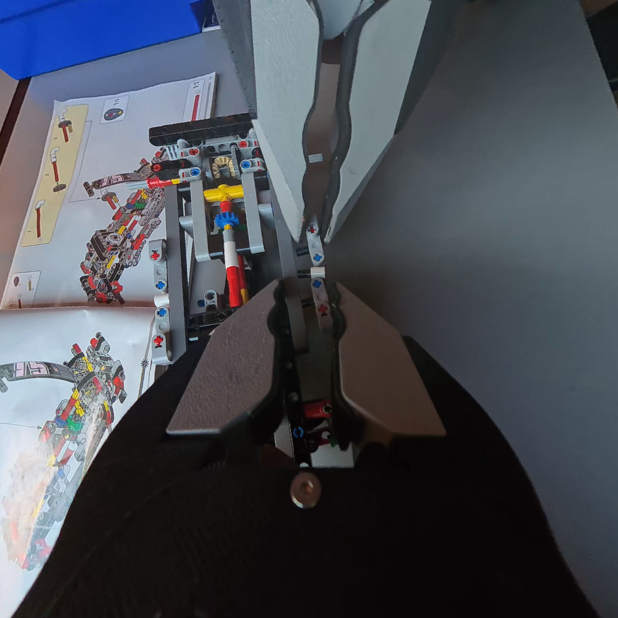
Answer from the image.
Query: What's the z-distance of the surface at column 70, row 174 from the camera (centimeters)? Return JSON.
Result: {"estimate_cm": 26.7}
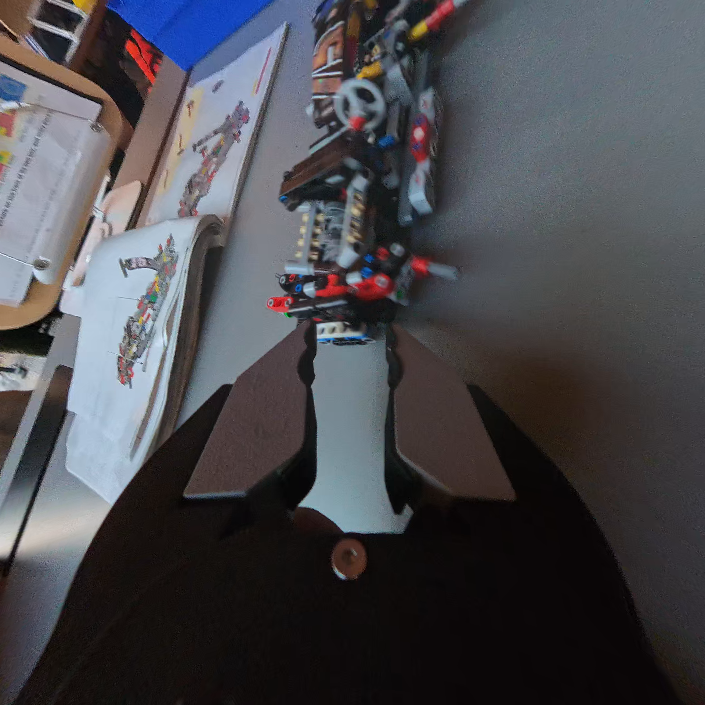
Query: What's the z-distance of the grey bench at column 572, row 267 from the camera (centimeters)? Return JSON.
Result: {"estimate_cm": 12.9}
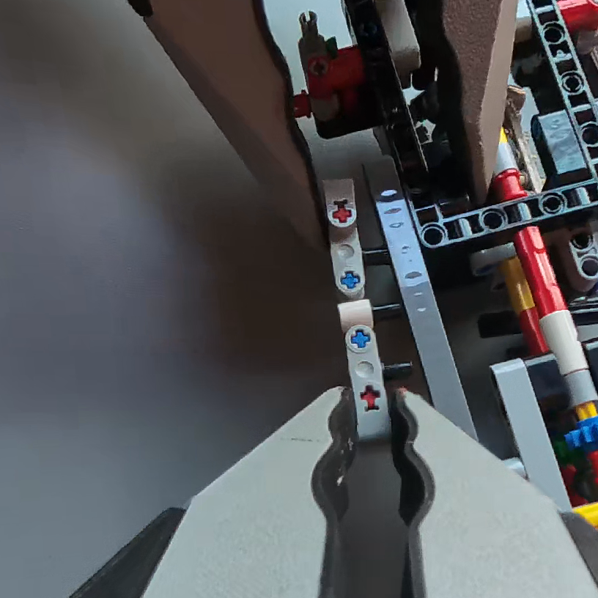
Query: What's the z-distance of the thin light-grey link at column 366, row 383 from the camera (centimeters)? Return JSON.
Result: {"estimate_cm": 14.2}
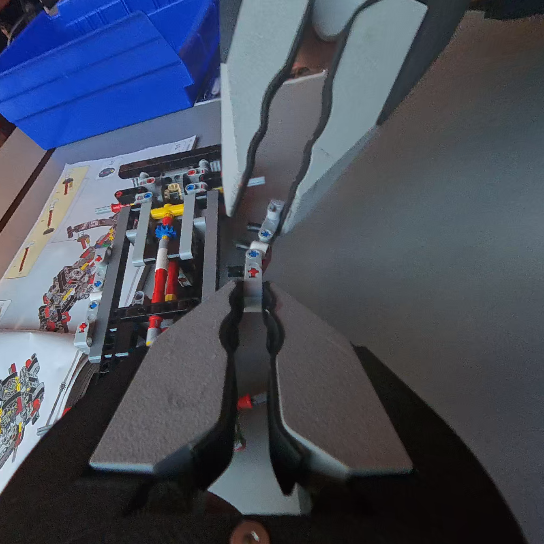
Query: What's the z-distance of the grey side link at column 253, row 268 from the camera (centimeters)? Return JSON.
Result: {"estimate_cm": 14.3}
